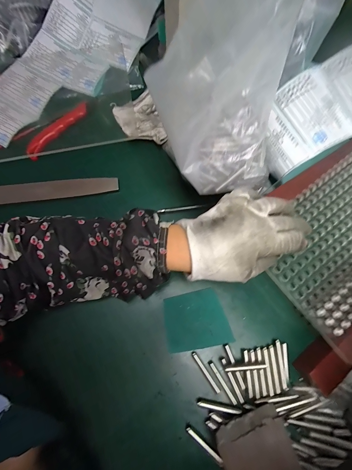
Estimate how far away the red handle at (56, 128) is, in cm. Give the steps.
Endpoints: (27, 155), (86, 103)
Physical size ≈ 12.0 cm
Apparent size = √((86 - 27)² + (155 - 103)²) = 79 px
Focal length ≈ 220 px
Distance = focal length × physical size / apparent size = 220 × 12.0 / 79 = 33.4 cm
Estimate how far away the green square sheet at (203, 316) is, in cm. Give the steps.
Endpoints: (165, 332), (227, 318)
Physical size ≈ 7.8 cm
Apparent size = √((227 - 165)² + (332 - 318)²) = 64 px
Distance = focal length × physical size / apparent size = 220 × 7.8 / 64 = 26.8 cm
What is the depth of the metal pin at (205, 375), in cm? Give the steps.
Endpoints: (192, 351), (219, 393)
Physical size ≈ 5.7 cm
Apparent size = √((219 - 192)² + (393 - 351)²) = 50 px
Distance = focal length × physical size / apparent size = 220 × 5.7 / 50 = 25.1 cm
